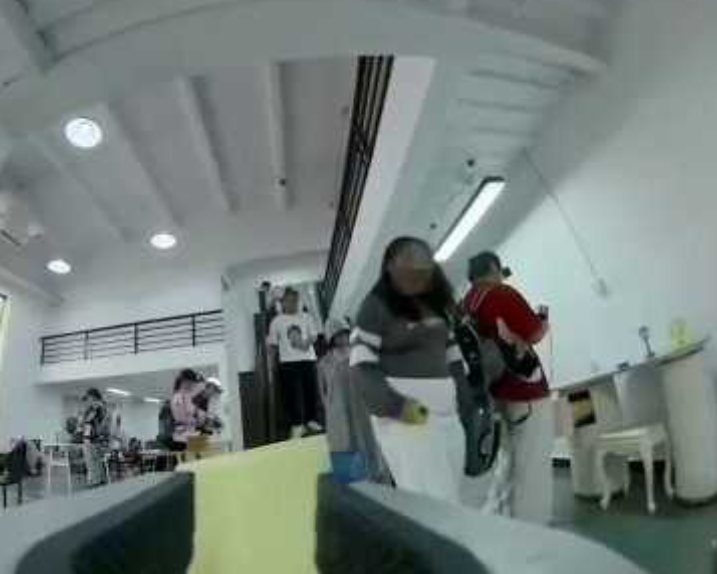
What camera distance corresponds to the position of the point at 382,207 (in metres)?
2.647

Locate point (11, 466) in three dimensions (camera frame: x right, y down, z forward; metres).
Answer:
(-3.045, 1.627, 1.244)

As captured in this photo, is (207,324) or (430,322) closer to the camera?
(430,322)

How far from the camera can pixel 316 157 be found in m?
6.714

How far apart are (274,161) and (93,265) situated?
5770 millimetres

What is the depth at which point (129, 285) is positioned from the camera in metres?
6.357

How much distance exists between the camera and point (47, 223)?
484.0cm

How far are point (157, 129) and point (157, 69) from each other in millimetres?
5117

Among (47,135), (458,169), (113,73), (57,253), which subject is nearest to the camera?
(113,73)

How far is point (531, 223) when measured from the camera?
2.790m

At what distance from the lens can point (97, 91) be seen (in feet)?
3.228

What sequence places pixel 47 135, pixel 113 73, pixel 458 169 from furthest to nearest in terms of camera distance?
pixel 47 135, pixel 458 169, pixel 113 73

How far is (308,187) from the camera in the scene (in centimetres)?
749.5

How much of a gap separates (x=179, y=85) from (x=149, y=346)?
571.5cm

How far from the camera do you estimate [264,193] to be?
287.57 inches

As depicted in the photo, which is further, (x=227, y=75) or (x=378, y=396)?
(x=227, y=75)

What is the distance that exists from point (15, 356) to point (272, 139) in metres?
8.140

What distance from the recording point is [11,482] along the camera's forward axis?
1.182 meters

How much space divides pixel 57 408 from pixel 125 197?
241.39 inches

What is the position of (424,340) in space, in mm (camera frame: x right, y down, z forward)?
(273, 211, 1267)

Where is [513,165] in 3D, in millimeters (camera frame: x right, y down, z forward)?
(1453, -1109, 2800)

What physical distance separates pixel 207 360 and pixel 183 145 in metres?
4.809

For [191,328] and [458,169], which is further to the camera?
[191,328]
